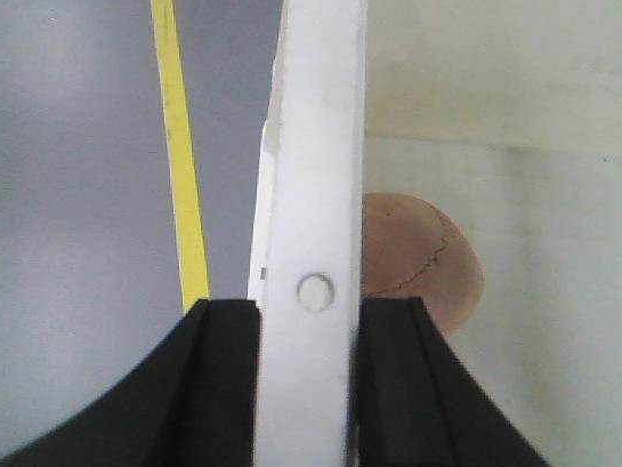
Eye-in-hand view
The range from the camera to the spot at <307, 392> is 89 mm.
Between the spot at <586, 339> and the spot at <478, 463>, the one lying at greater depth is the spot at <586, 339>.
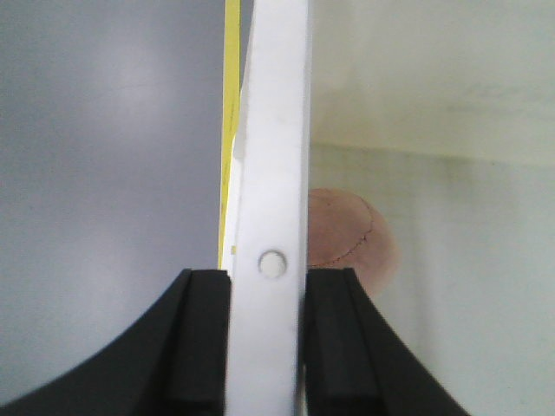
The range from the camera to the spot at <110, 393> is 66 mm.
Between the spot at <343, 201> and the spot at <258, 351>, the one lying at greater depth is the spot at <343, 201>.
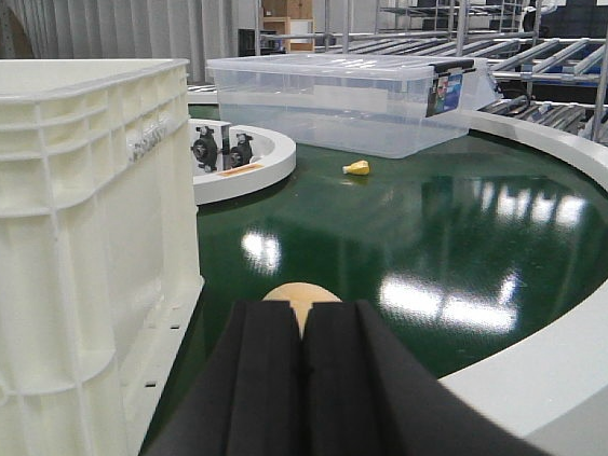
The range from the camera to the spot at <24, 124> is 226 mm.
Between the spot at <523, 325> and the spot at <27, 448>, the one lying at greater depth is the spot at <523, 325>.
